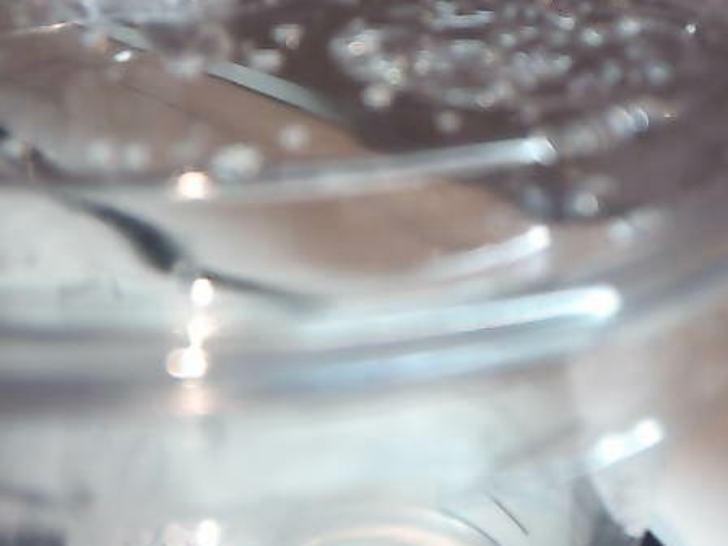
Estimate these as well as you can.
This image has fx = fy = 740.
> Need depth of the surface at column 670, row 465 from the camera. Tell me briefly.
Estimated at 207 millimeters.
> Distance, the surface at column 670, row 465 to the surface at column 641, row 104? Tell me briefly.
Looks like 182 millimeters.
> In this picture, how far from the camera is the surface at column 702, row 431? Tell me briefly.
Roughly 217 millimeters.
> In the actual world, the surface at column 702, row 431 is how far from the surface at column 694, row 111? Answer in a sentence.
I get 163 millimeters.
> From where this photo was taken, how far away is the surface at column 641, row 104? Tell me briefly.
Depth: 328 millimeters.
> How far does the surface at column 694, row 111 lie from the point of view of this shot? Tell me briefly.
Maybe 319 millimeters.
